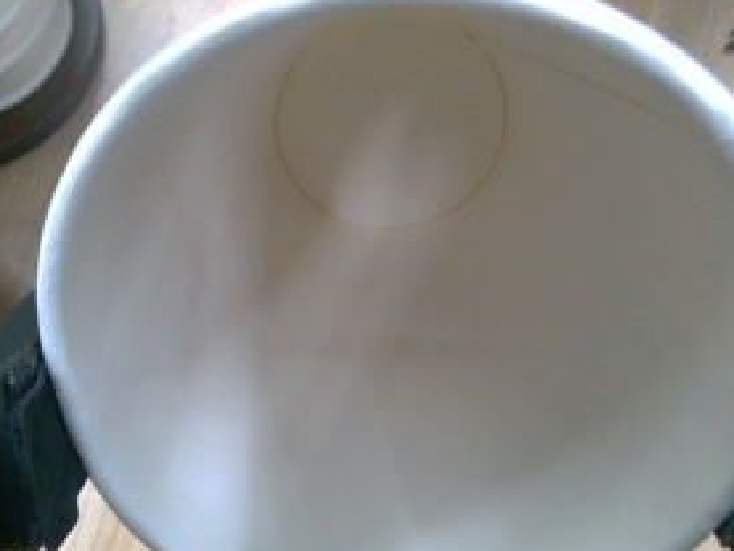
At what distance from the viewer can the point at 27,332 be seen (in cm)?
6.4

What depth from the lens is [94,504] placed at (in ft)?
0.542

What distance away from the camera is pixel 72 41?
0.181m

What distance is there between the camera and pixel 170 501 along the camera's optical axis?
0.074 m

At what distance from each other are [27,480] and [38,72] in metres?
0.156

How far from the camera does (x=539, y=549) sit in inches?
3.05

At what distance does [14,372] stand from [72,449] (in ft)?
0.048

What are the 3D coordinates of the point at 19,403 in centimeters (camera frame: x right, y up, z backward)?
(-3.8, -1.4, -5.8)

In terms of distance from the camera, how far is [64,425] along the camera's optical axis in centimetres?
6.5

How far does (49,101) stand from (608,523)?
0.188 metres

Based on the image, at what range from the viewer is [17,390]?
58 millimetres

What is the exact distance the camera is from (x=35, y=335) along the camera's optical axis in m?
0.064

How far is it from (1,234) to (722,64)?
0.286m

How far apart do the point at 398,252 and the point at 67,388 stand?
72 millimetres

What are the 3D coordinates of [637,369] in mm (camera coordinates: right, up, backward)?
(33, -12, -74)

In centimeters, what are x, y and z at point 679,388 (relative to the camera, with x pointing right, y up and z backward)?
(3.6, -1.3, -7.0)

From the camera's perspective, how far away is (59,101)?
17.8cm
